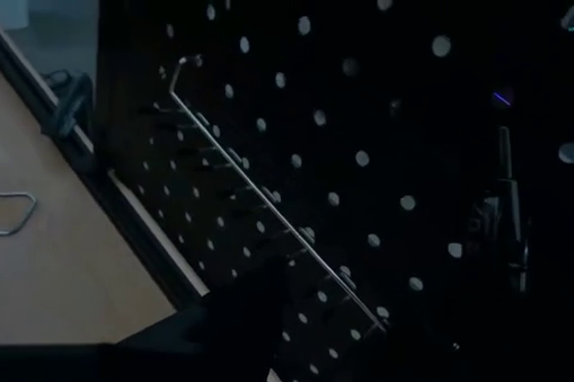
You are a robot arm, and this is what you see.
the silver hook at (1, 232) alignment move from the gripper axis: Left by 30.7 centimetres, down by 8.0 centimetres
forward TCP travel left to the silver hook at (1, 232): 19.4 centimetres
